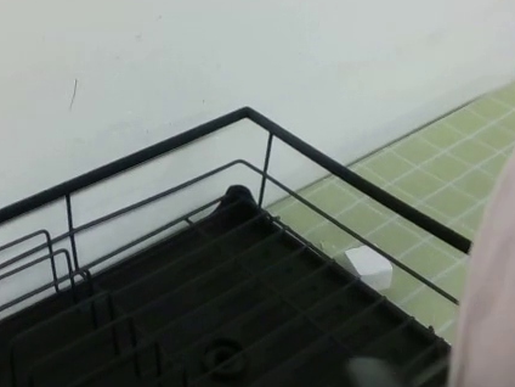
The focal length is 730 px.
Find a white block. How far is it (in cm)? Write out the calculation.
Position in the image: (363, 262)
Opposite edges: (347, 251), (390, 280)
Apparent size = √((390 − 347)² + (280 − 251)²) = 52 px
Physical size ≈ 4.6 cm
Depth = focal length × physical size ÷ apparent size = 730 × 4.6 ÷ 52 = 64.6 cm
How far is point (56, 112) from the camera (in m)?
0.59
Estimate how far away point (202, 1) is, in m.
0.63
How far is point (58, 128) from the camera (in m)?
0.60
